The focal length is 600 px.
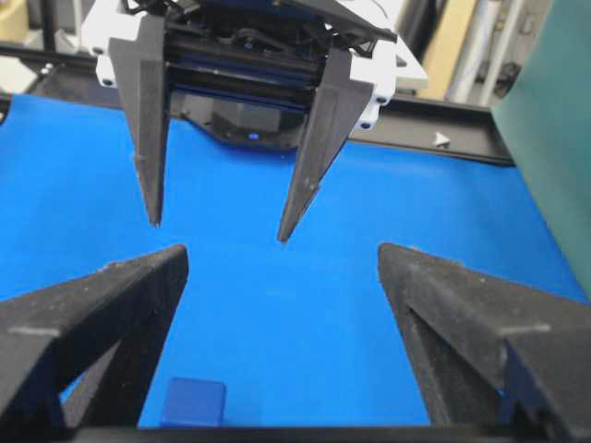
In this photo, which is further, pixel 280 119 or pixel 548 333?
pixel 280 119

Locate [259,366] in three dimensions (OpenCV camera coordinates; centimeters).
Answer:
(-2.5, 10.9, 47.9)

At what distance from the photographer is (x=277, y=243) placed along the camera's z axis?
0.610 metres

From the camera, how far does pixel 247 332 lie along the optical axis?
1.661 feet

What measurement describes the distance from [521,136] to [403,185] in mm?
231

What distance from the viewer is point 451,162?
2.642 feet

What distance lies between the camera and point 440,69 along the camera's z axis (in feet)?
8.579

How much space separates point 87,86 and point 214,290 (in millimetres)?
445

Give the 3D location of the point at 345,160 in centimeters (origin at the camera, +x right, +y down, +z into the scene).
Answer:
(7.0, -8.9, 76.7)

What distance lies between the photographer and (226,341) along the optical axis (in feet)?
1.624

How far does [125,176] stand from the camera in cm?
66.3

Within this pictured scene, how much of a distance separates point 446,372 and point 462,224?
0.596 m

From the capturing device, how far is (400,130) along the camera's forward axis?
86.6cm

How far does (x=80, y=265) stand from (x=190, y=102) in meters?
0.332

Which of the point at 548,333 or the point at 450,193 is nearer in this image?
the point at 548,333

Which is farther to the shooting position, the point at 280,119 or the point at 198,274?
the point at 280,119

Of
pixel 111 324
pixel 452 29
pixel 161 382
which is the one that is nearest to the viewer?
pixel 111 324

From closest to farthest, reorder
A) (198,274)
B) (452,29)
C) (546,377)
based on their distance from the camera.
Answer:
(546,377) → (198,274) → (452,29)

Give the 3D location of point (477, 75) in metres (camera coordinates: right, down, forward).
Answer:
(0.897, -0.744, 2.879)

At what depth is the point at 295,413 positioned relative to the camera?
449 millimetres

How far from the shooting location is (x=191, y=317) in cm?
51.0

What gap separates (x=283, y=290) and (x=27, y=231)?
0.248m

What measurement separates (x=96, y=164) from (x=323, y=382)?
368mm
